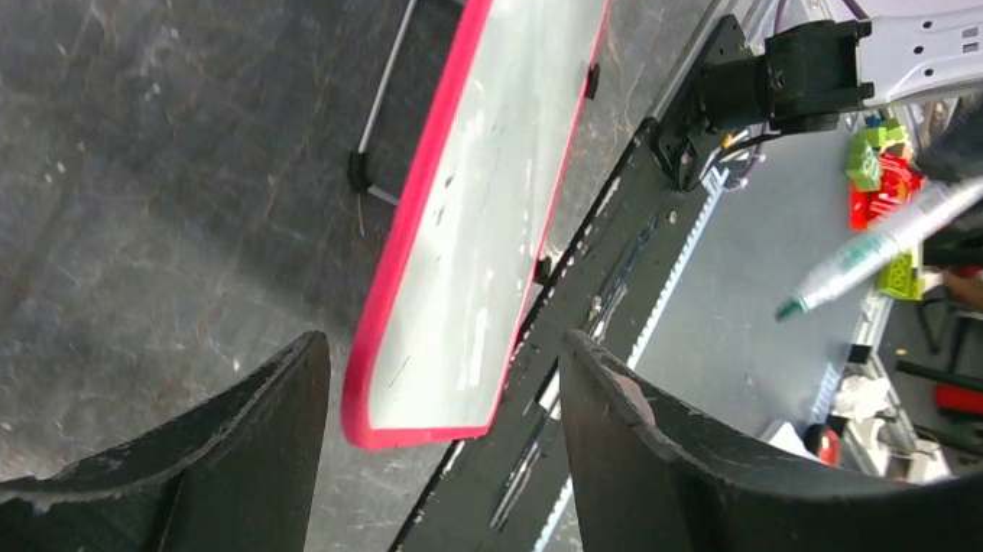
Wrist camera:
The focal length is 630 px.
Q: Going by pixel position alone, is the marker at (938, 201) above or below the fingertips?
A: The marker at (938, 201) appears above the fingertips in the photo.
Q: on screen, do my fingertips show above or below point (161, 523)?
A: In the camera image, the fingertips are above point (161, 523).
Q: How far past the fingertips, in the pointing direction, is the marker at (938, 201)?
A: Something like 3.5 cm.
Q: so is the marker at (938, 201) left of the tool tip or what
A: Nope.
